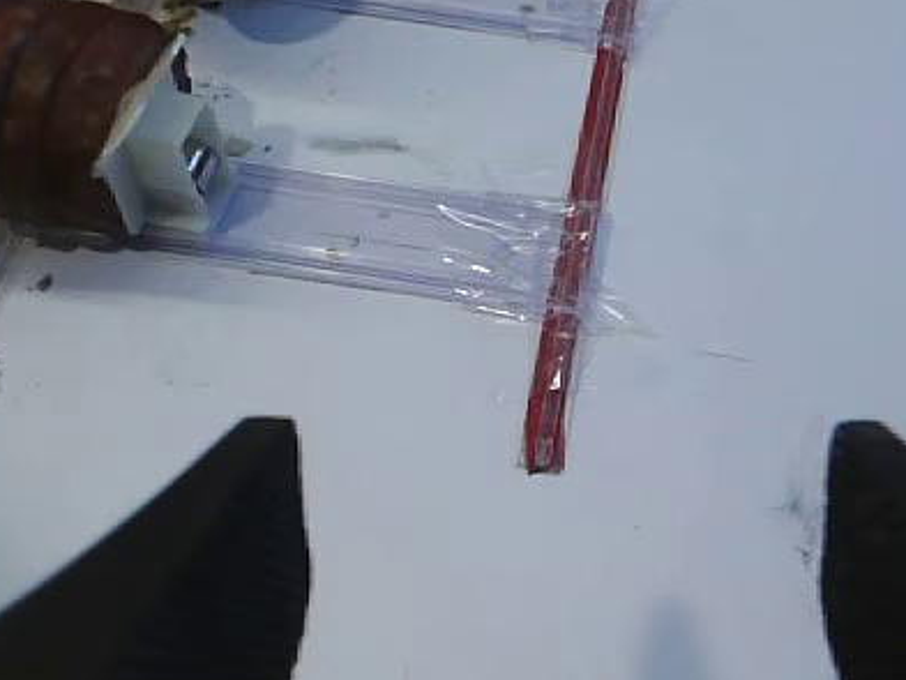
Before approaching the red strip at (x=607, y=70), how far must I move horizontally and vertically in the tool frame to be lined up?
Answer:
Right 0.016m, then down 0.027m
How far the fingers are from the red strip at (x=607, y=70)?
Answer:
0.274m
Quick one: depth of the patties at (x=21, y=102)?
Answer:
0.292m
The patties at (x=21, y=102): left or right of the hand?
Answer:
Left
